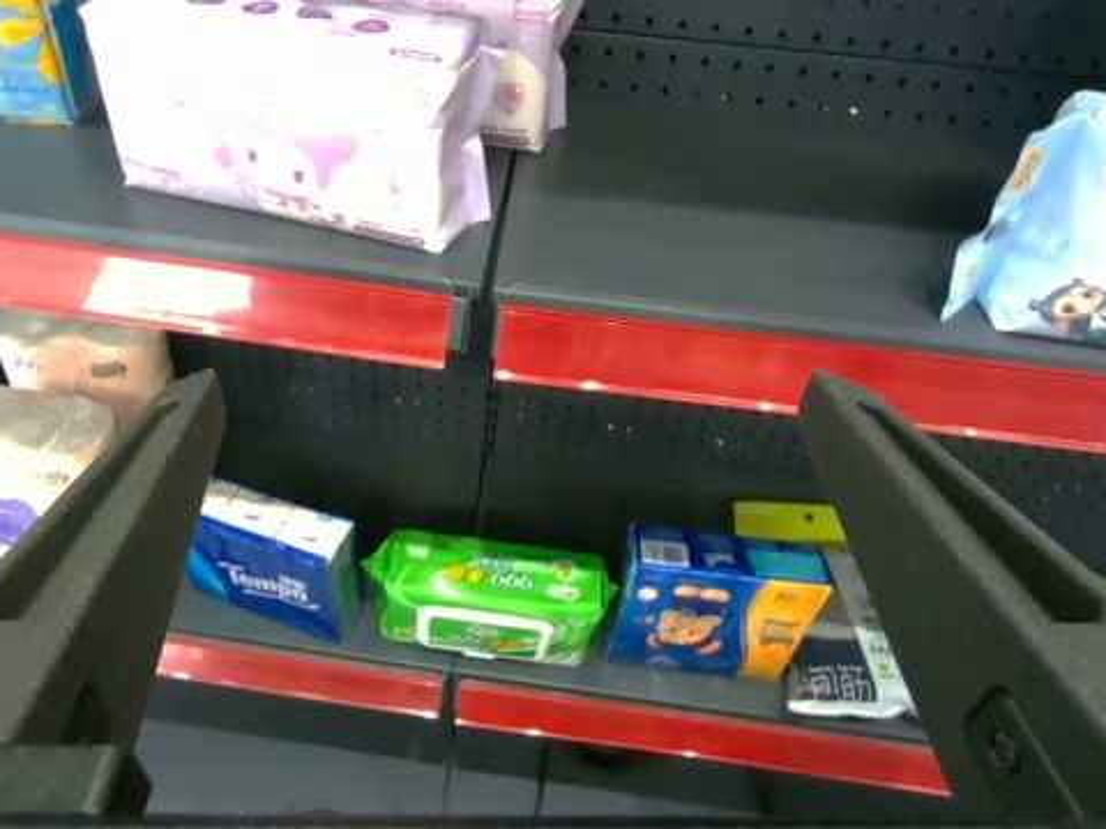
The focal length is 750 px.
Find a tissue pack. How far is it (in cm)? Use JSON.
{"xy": [273, 549], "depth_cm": 57.8}
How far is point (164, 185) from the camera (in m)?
0.421
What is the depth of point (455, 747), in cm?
94.8
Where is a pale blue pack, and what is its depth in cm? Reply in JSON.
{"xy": [1077, 268], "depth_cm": 35.8}
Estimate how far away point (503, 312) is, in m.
0.384
